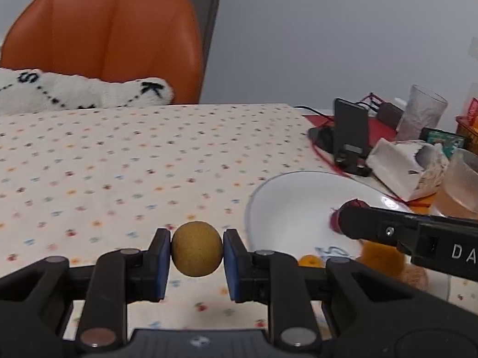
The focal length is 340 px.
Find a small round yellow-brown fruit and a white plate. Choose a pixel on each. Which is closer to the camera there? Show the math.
Small round yellow-brown fruit: pixel (195, 242), depth ≈ 14.1 cm
White plate: pixel (287, 213), depth ≈ 31.8 cm
Comparison: 14.1 < 31.8
Closer: small round yellow-brown fruit
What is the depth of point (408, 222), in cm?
13.3
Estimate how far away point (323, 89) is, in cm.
113.7
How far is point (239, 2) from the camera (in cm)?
153.0
